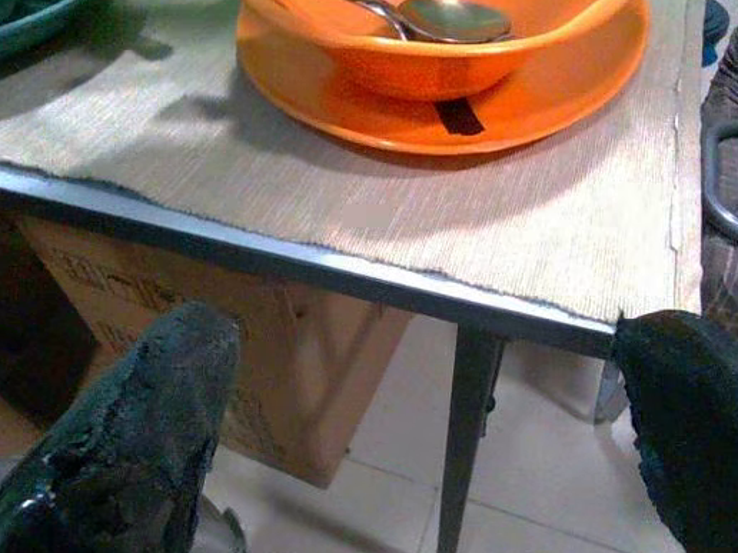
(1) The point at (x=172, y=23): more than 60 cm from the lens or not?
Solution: no
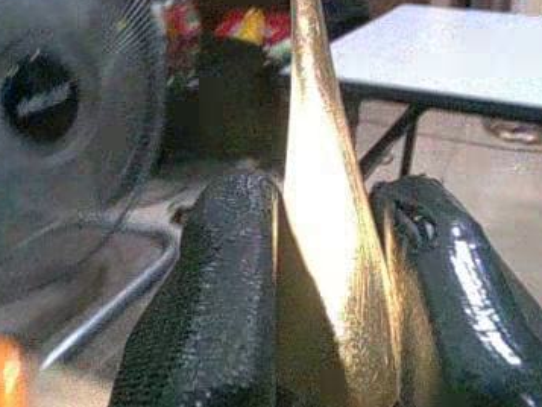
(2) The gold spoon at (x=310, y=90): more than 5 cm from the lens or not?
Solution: yes
